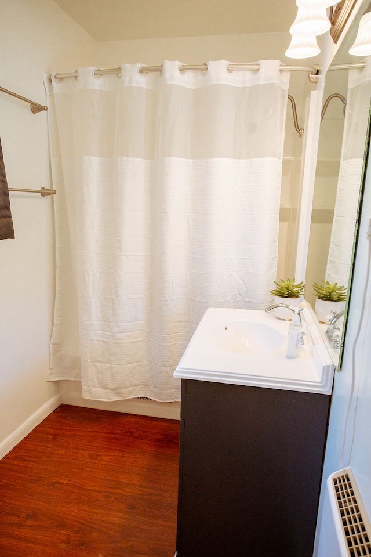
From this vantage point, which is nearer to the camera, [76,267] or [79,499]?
[79,499]

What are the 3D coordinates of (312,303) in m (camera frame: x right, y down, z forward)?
(0.56, 0.11, 1.49)

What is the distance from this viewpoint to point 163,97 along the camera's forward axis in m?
1.79

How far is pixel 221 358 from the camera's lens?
1158mm

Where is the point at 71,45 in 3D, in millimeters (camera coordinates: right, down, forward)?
(-705, -1433, 2084)

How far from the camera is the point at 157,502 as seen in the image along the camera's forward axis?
5.11ft

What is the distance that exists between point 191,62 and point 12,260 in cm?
167

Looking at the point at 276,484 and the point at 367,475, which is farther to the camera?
the point at 276,484

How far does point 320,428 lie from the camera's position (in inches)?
41.3

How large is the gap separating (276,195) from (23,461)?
1.94 metres

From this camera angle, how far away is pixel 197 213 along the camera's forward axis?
188 cm

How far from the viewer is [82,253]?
6.52 feet

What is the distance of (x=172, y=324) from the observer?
1.98m

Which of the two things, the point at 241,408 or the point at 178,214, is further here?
the point at 178,214

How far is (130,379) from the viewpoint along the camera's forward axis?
2.10m

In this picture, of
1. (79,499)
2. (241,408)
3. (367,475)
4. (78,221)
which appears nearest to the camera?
(367,475)

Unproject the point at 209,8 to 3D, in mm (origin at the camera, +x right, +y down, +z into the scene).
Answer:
(134, -1496, 1880)

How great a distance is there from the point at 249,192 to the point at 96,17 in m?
1.40

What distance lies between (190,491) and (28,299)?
53.1 inches

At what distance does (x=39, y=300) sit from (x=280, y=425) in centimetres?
156

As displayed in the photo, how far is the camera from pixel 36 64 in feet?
6.08

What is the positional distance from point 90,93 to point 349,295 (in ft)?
5.70

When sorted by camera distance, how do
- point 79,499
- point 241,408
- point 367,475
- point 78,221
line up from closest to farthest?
point 367,475, point 241,408, point 79,499, point 78,221
